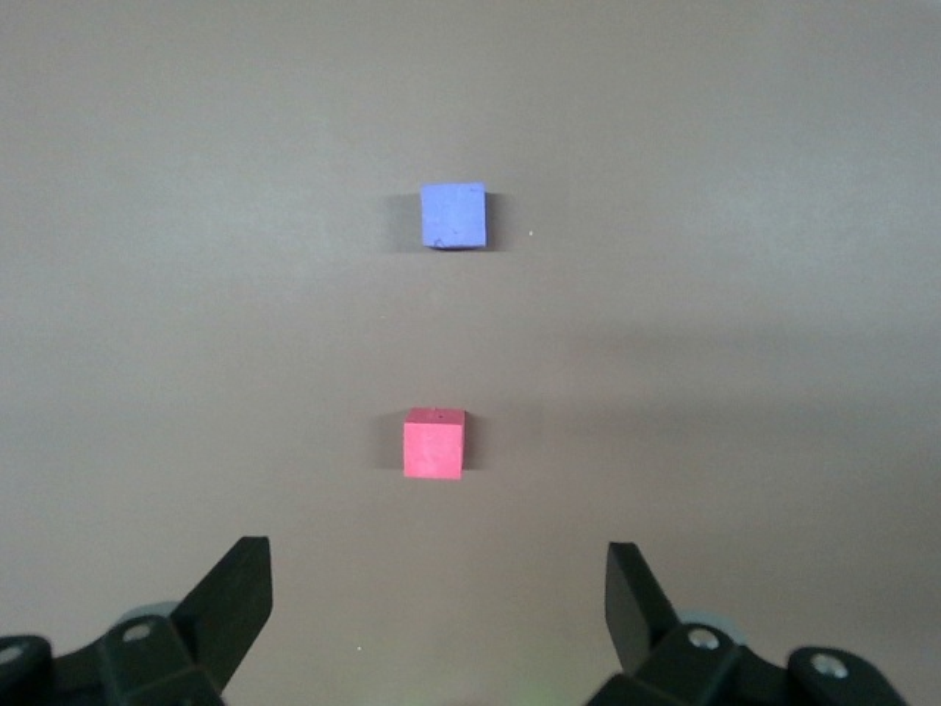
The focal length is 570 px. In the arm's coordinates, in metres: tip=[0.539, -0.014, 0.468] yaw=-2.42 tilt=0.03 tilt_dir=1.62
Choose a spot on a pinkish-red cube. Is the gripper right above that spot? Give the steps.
Pinkish-red cube: pixel (434, 444)
Going straight down, the gripper lands at: (474, 368)
Error right in the image ≈ -0.041 m
Error up in the image ≈ -0.073 m
Image right, in the arm's axes = (cos(yaw), sin(yaw)) = (cos(-2.42), sin(-2.42)) = (-0.751, -0.661)
Image up, in the arm's axes = (-sin(yaw), cos(yaw)) = (0.661, -0.751)
Move = error right · image right + error up · image up = -0.041 · (-0.751, -0.661) + (-0.073) · (0.661, -0.751) = (-0.017, 0.082) m
Target = tip + move = (0.539, -0.014) + (-0.017, 0.082) = (0.522, 0.068) m
Length of the move = √((-0.017)² + 0.082²) = 0.084 m
Lined up (within 0.02 m)? 0.084 ≥ 0.02, so no
